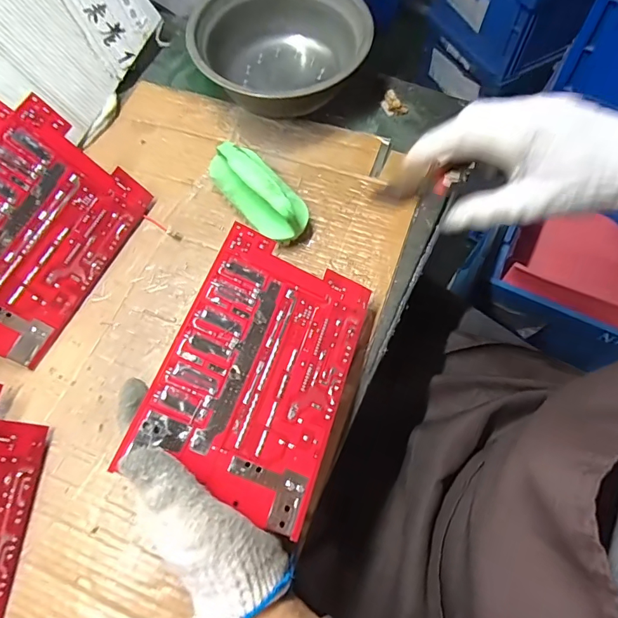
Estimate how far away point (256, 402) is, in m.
0.32
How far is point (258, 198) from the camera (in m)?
0.40
